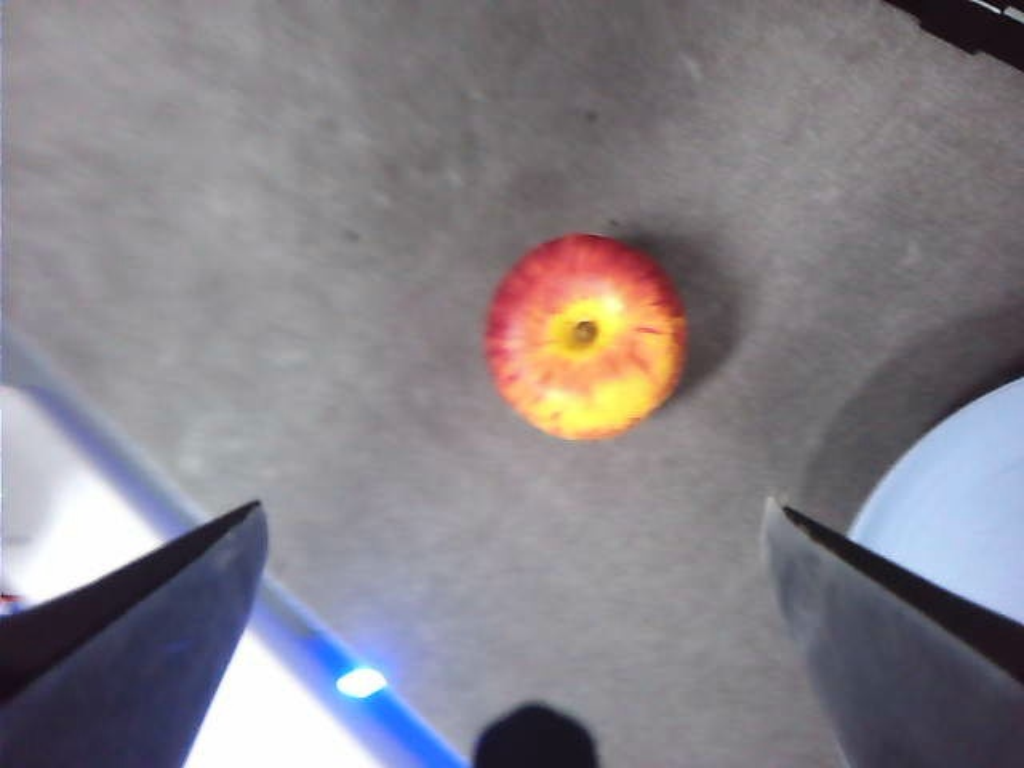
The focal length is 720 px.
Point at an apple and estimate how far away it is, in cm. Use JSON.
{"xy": [584, 344], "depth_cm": 24.0}
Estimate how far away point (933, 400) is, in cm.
26.5
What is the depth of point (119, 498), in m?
0.366
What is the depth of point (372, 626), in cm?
32.4
